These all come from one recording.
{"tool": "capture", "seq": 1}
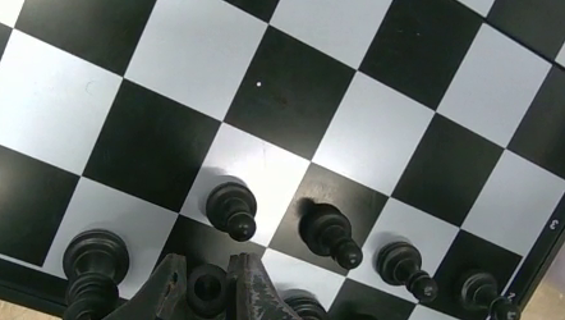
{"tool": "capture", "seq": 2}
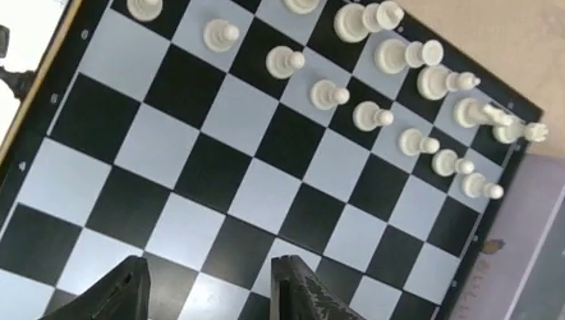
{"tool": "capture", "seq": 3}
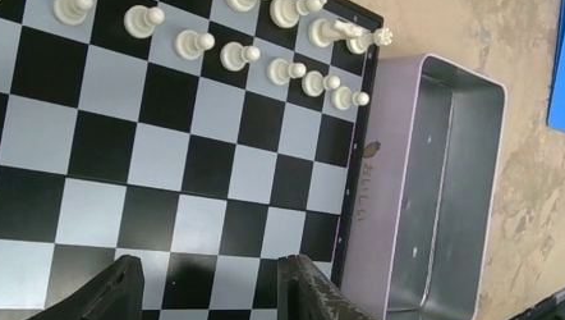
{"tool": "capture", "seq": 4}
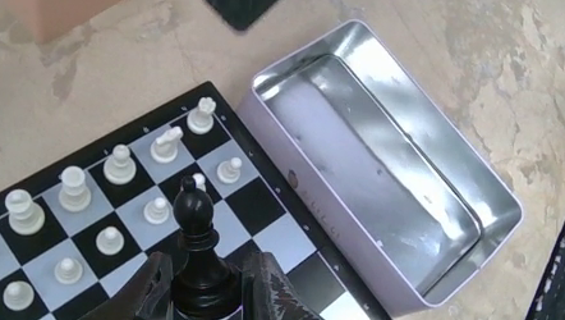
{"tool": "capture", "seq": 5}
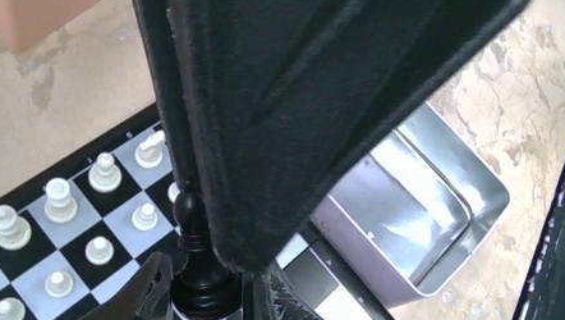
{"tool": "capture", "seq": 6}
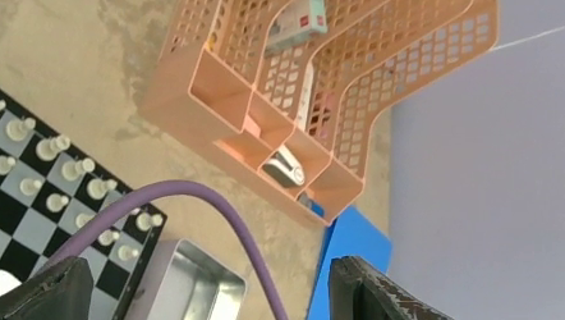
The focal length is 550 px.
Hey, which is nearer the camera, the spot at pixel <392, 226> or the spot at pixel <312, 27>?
the spot at pixel <312, 27>
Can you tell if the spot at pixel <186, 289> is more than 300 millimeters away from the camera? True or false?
true
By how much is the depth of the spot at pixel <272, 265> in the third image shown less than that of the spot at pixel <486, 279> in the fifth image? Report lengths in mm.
80 millimeters
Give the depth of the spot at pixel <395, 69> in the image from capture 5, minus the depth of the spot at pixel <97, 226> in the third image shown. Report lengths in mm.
-170 millimeters
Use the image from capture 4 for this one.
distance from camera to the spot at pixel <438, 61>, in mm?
about 496 millimeters
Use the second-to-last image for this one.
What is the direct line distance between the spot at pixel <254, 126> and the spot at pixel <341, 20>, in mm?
about 23 millimeters
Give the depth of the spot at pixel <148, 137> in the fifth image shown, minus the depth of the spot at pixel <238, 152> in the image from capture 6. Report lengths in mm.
-367 millimeters
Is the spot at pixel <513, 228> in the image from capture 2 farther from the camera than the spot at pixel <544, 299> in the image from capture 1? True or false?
true
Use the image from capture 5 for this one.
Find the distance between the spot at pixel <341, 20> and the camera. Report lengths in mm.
about 90 millimeters
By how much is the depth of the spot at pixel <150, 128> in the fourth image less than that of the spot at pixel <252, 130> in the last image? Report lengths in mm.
328 millimeters
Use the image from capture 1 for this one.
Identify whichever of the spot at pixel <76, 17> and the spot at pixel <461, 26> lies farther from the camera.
the spot at pixel <461, 26>
